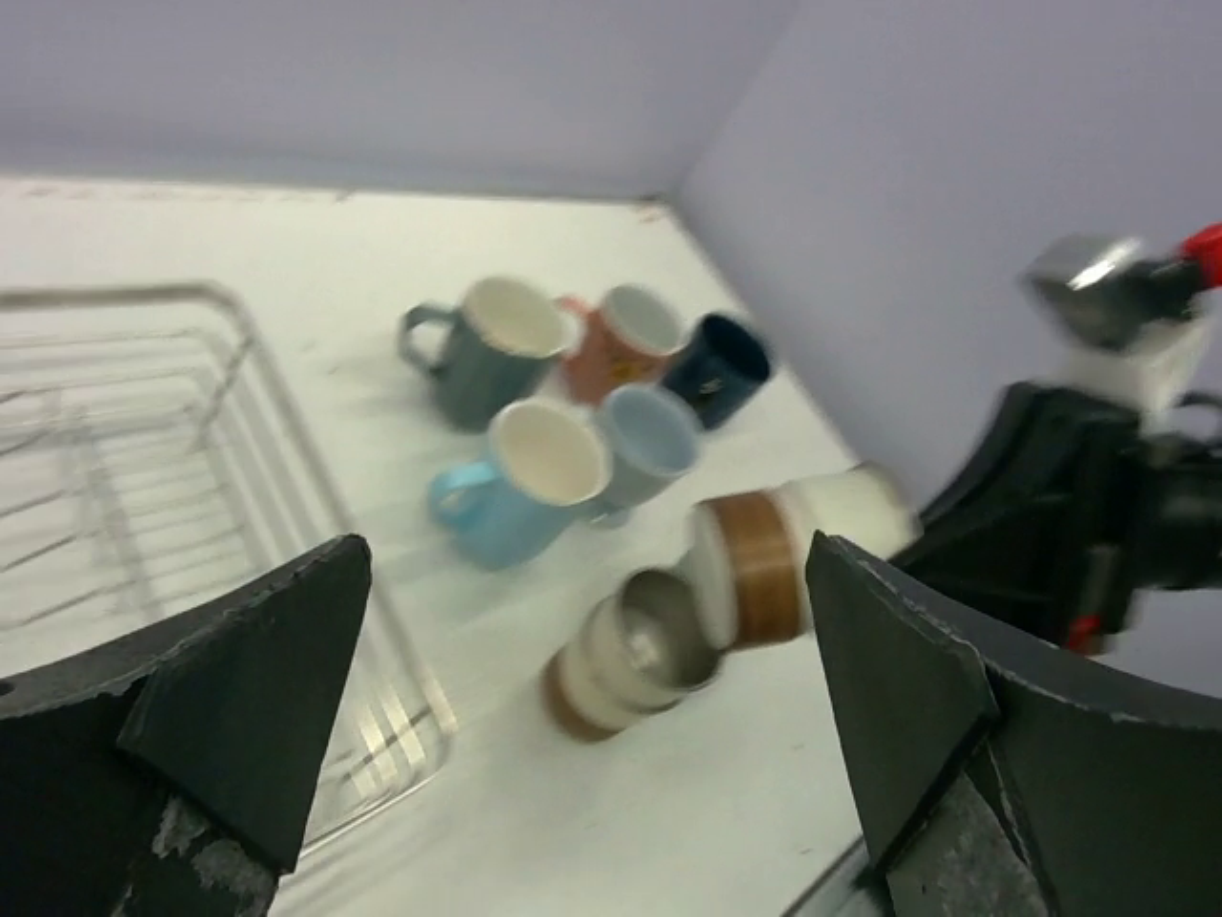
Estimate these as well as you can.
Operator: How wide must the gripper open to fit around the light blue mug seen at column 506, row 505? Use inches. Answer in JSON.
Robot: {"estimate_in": 2.7}
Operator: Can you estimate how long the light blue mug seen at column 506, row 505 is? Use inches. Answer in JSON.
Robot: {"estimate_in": 4.8}
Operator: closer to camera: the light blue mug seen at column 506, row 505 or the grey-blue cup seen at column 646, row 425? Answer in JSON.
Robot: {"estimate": "light blue mug"}
